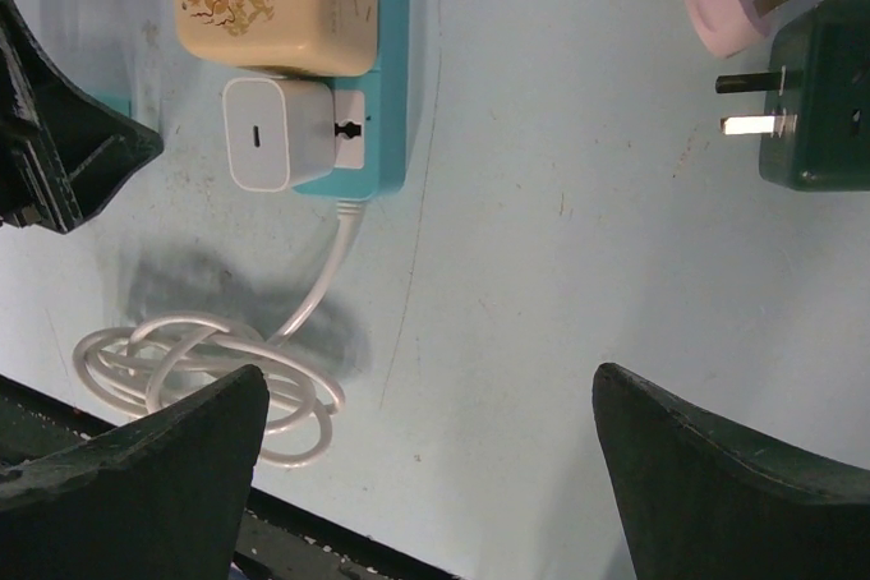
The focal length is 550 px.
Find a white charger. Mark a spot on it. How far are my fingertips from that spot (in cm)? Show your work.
Where the fingertips would meet: pixel (427, 373), depth ≈ 14.9 cm
White charger: pixel (276, 109), depth ≈ 20.6 cm
Ahead = object depth - fingertip depth = 20.6 - 14.9 = 5.7 cm
Right of the fingertips ≈ -5.7 cm
Down from the fingertips ≈ -9.2 cm
Total distance = √(ahead² + right² + down²) = √(5.7² + (-5.7)² + (-9.2)²) = 12.2 cm
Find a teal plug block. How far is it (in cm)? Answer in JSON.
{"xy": [351, 184], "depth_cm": 25.2}
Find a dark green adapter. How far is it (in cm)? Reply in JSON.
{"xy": [860, 124], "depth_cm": 16.5}
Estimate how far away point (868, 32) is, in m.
0.158
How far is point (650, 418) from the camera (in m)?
0.107
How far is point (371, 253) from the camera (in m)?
0.292
